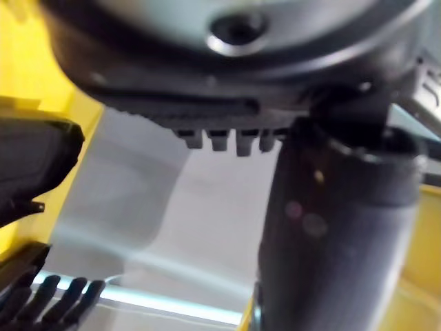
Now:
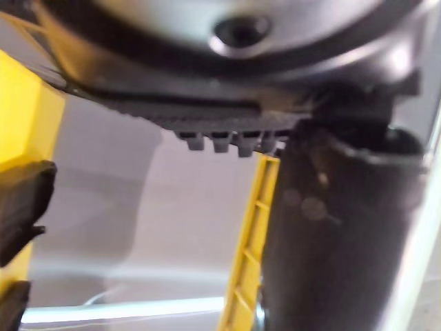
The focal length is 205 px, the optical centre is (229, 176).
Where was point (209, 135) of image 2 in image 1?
on the gripper
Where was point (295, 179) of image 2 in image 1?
on the gripper
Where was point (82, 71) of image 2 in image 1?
moved
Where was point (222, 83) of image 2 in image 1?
moved
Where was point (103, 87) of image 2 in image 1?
on the gripper
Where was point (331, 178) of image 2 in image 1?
on the gripper
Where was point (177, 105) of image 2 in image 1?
on the gripper
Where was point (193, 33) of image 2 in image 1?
moved
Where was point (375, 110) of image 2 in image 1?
on the gripper
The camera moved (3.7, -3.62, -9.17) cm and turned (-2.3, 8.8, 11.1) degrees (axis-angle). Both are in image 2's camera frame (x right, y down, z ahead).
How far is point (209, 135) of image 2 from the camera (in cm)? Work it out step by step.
In image 1: it moves with the camera, so can't triangulate
Estimated depth ≈ 8.2 cm
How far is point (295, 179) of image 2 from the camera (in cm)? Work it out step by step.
In image 1: it moves with the camera, so can't triangulate
Estimated depth ≈ 6.6 cm
